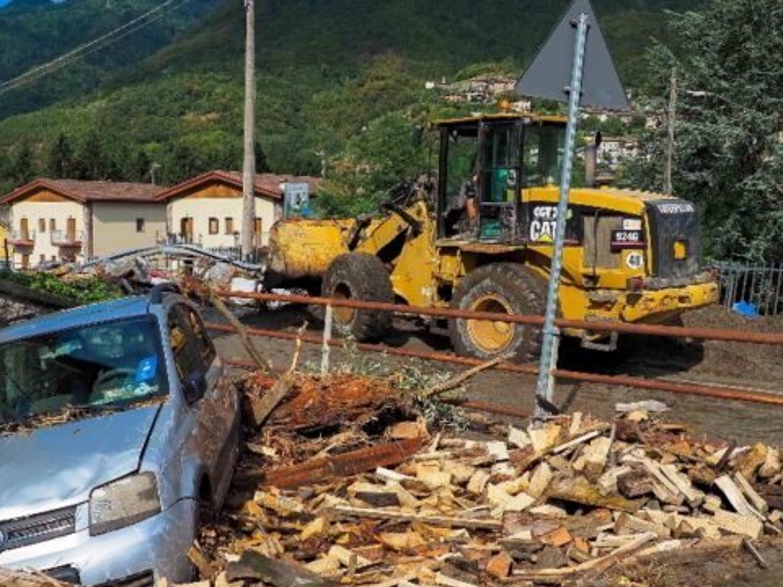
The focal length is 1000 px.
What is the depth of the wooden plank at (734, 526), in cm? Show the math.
Opposite edges: (711, 517), (762, 530)
Actual size ~ 32.0 cm
Size in pixels = sqrt((762 - 711)**2 + (530 - 517)**2) = 53 px
Depth = focal length * actual size / size in pixels = 1000 * 32.0 / 53 = 603.8 cm
